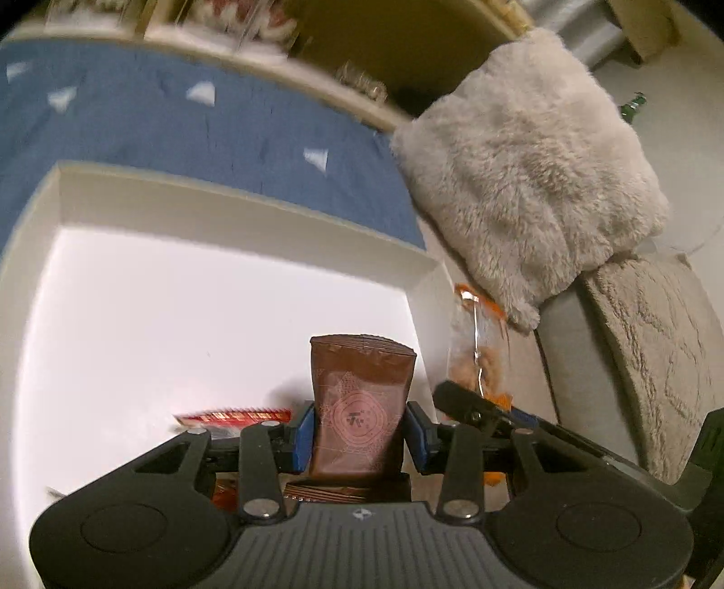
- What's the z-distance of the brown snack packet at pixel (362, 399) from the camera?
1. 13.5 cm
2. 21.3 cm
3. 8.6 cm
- 1
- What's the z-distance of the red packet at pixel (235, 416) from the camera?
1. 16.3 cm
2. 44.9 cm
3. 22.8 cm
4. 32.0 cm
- 1
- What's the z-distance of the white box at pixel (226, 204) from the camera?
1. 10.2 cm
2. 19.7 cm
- 2
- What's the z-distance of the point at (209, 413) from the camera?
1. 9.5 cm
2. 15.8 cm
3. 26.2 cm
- 2
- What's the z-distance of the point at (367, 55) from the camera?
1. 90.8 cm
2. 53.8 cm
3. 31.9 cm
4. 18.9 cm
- 2
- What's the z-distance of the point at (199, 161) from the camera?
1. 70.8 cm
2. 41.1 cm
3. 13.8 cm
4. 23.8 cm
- 4
